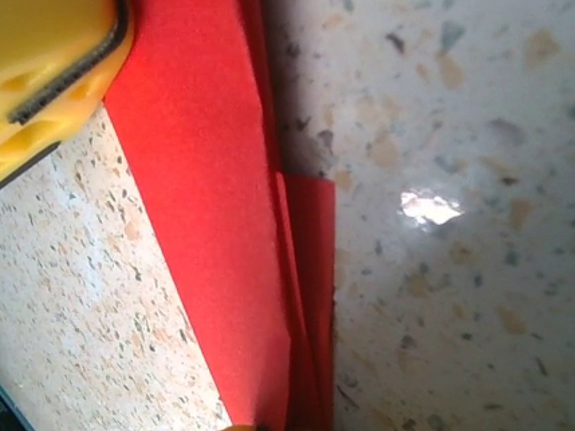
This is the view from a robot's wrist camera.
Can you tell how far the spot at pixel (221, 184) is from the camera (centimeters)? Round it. 7 centimeters
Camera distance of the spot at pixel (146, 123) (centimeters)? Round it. 8 centimeters
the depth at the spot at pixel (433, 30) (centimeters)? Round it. 5 centimeters
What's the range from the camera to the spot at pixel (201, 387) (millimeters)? 112 millimeters
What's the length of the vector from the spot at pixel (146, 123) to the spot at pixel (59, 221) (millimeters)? 69 millimeters
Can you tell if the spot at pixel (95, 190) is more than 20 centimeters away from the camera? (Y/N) N
